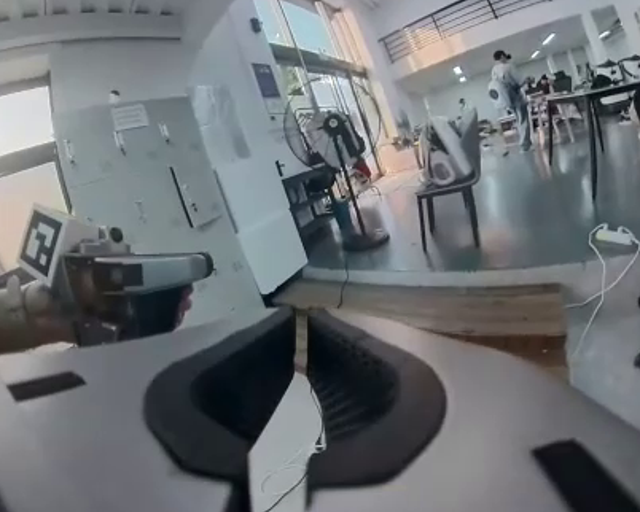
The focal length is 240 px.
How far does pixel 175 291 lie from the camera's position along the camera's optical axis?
0.675ft

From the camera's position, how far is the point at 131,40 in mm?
1076

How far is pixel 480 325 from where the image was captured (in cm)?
101.7

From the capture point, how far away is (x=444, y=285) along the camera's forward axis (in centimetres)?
134.4

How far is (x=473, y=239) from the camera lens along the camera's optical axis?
57.78 inches

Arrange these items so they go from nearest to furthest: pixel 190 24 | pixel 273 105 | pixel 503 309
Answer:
pixel 503 309
pixel 190 24
pixel 273 105

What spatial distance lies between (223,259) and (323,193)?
1.456 metres

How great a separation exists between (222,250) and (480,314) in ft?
5.079

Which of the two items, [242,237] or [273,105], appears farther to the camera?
[273,105]

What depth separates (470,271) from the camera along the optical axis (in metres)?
1.225

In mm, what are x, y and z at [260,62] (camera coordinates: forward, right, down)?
(2091, -675, -2158)

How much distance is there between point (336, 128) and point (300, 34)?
9.969 feet

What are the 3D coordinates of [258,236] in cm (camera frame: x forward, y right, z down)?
(174.9, -45.2, -13.8)

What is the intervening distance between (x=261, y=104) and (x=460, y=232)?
2.253 m

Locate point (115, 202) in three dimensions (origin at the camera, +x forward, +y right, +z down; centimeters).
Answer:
(105.7, -113.4, -23.2)

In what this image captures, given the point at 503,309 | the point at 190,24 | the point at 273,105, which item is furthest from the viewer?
the point at 273,105

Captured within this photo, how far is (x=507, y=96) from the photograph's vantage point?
7.498ft

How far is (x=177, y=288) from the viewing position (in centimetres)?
20.4

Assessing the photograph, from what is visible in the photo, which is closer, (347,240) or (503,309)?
(503,309)

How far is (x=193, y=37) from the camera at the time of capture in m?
1.413

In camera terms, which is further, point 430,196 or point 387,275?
point 387,275

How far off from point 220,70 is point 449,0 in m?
5.649

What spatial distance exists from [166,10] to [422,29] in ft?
18.579
